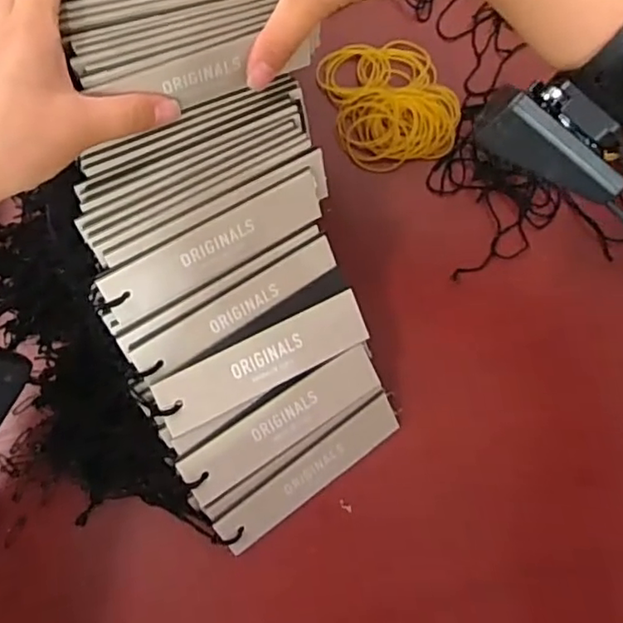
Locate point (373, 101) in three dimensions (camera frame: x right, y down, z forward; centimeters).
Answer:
(4.6, -15.9, 44.7)

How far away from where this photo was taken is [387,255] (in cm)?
42.7

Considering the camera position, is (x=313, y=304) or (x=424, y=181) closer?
(x=313, y=304)

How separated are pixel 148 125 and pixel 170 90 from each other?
0.024 m

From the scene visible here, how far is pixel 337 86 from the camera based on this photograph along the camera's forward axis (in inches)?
17.82

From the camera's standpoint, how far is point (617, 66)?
0.794 ft

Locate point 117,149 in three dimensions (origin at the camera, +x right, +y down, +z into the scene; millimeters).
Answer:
(-106, -88, 312)

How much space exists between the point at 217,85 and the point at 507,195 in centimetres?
23.7

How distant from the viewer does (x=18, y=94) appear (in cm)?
25.0

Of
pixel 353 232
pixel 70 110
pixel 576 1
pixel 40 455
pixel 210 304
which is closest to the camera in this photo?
pixel 576 1

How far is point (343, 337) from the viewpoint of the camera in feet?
1.164

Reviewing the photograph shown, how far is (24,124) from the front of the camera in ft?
0.819

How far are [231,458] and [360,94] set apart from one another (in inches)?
11.07

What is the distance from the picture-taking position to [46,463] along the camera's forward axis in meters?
0.370

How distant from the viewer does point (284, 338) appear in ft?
1.120

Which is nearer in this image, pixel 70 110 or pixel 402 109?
pixel 70 110

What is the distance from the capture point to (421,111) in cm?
44.3

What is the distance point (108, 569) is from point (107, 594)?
0.044 feet

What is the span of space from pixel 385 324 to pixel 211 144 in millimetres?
174

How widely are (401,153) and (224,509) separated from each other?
0.897 feet

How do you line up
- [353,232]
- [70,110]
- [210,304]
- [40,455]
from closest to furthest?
[70,110] → [210,304] → [40,455] → [353,232]

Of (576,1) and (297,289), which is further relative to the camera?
(297,289)

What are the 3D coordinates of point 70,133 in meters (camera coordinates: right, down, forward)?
(-0.112, -0.083, 0.264)
